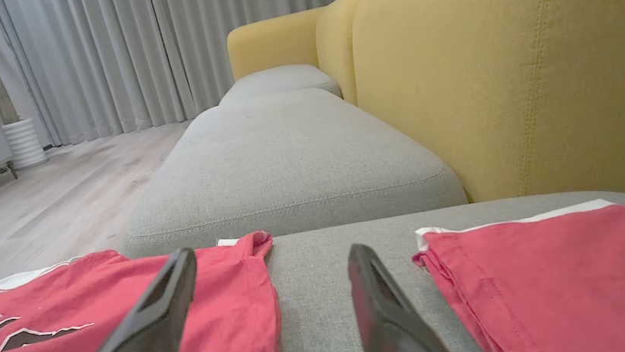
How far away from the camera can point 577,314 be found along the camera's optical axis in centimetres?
18.9

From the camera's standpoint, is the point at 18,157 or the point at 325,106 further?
the point at 18,157

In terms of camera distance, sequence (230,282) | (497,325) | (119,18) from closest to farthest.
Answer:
(497,325), (230,282), (119,18)

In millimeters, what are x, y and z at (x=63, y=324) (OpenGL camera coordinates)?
(-200, -118, -269)

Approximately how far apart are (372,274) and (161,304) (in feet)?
0.17

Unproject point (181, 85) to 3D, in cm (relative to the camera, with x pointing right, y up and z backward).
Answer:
(-121.3, 83.5, -350.4)

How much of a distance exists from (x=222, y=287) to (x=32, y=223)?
6.061 ft

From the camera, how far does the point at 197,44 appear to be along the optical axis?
3423mm

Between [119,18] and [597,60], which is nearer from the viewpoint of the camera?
[597,60]

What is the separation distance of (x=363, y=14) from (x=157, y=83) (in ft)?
8.90

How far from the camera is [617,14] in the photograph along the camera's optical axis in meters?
0.45

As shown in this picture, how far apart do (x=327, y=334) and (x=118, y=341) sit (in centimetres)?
18.4

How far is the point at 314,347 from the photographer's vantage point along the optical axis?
0.730 feet

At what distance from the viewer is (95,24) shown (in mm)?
3274

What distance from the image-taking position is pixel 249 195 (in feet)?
1.90

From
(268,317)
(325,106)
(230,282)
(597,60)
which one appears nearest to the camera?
(268,317)

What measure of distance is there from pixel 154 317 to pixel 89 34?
3965 millimetres

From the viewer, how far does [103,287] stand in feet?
1.01

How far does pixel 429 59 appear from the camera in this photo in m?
0.74

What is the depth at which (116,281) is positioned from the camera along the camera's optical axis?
0.32m

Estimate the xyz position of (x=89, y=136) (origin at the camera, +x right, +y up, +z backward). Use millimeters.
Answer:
(-2173, 395, -3528)

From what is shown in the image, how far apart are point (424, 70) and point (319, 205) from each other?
385 millimetres
